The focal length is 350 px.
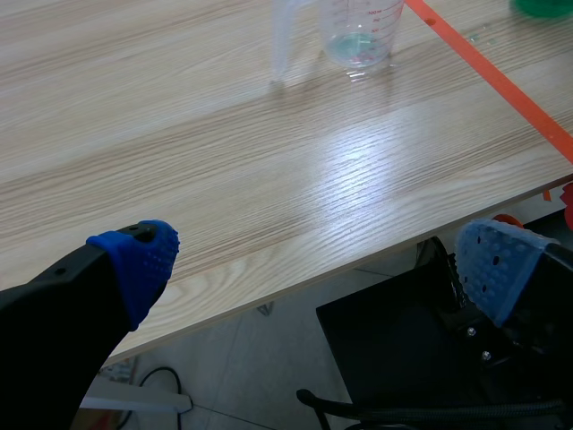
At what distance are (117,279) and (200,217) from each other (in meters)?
0.212

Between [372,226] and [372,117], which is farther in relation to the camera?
[372,117]

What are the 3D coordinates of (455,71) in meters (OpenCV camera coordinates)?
(0.163, -0.148, 0.343)

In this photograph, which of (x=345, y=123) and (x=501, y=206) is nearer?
(x=501, y=206)

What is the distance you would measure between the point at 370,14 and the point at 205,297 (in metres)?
0.273

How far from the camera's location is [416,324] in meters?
0.442

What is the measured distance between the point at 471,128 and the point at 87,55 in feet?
1.428

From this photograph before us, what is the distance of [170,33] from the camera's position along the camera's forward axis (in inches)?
16.66

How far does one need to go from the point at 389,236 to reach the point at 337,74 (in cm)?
18.7

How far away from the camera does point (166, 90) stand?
373 millimetres

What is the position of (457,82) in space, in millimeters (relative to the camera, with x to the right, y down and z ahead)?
(161, -134, 336)

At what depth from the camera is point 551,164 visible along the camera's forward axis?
282mm

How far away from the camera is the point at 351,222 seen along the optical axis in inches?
10.85

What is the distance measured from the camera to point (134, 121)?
355 millimetres

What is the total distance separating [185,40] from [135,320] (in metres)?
0.409

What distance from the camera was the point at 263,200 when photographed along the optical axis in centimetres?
29.4

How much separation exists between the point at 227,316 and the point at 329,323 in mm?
241

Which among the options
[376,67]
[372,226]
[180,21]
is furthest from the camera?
[180,21]

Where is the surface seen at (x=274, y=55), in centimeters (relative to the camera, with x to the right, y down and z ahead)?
(-1.5, -16.4, 34.6)

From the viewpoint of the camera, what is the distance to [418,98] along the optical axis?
33.1 centimetres

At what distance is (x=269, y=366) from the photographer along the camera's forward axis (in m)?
0.855

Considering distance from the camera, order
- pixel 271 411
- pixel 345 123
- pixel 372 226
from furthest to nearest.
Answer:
pixel 271 411, pixel 345 123, pixel 372 226

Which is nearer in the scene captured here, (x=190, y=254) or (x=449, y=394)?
(x=190, y=254)
